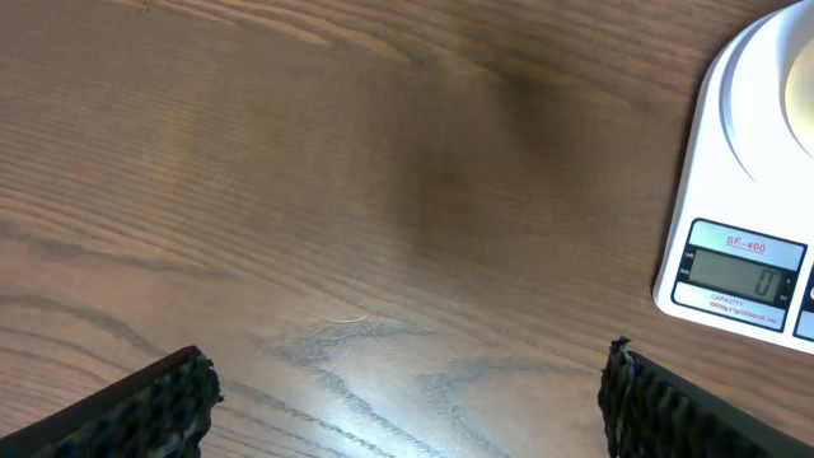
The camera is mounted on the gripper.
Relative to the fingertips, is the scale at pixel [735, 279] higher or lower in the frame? higher
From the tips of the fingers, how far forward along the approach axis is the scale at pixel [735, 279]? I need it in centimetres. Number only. 14
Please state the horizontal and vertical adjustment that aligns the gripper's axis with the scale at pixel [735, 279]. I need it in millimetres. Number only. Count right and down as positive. 198, 64
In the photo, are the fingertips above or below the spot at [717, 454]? above
